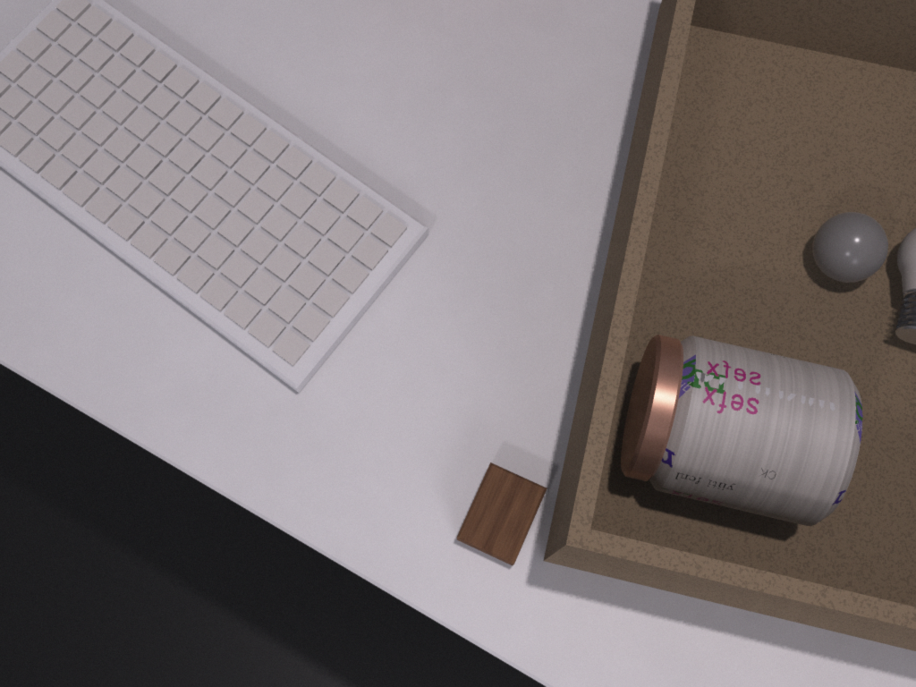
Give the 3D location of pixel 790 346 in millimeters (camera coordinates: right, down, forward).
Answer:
(204, 2, 605)

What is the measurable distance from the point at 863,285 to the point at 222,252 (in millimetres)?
399

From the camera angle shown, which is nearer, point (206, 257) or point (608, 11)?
point (206, 257)

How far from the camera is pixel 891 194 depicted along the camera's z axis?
634 mm

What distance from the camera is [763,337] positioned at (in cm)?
60.7

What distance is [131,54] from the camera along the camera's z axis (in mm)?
644

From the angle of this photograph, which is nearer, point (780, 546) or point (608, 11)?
point (780, 546)

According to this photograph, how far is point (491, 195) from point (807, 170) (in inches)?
8.08

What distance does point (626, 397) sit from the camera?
0.60 m

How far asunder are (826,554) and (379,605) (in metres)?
0.99

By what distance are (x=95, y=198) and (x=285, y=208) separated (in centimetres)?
11.9

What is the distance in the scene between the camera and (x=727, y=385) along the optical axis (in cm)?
50.9

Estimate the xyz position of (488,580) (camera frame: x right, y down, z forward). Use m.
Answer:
(0.018, 0.137, 0.569)

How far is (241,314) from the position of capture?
0.59 metres

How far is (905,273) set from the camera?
594 mm

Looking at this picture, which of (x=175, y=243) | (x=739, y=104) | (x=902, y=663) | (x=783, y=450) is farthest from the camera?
(x=739, y=104)

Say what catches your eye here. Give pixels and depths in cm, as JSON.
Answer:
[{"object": "block", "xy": [501, 513], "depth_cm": 56.0}, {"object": "ball", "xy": [850, 247], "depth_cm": 58.1}]

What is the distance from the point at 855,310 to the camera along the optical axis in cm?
61.2
